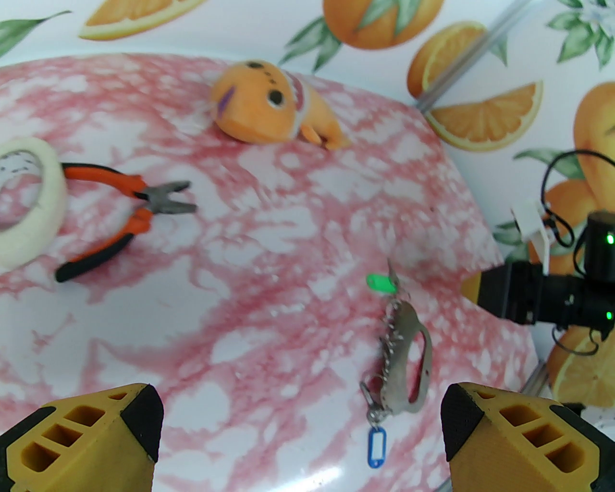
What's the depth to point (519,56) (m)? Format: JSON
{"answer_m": 0.512}
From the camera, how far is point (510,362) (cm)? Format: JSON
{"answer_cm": 46.9}
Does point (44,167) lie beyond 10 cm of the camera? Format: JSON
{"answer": true}
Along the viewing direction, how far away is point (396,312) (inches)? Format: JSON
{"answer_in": 14.5}
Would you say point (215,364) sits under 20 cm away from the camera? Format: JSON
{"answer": false}
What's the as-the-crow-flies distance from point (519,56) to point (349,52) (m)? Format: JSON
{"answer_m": 0.426}
